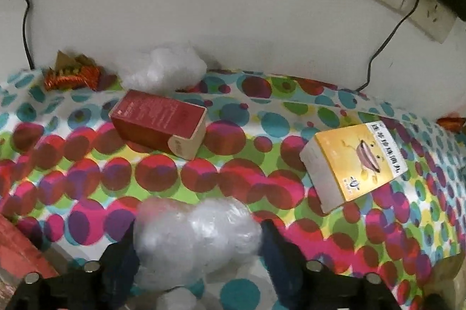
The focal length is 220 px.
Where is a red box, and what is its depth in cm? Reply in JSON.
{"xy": [157, 122], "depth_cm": 13.4}
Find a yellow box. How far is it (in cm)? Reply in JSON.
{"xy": [352, 162], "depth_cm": 12.1}
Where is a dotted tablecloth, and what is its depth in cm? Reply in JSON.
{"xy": [168, 175], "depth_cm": 14.8}
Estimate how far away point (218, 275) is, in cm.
11.9
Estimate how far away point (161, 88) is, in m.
0.159
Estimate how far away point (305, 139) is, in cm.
16.4
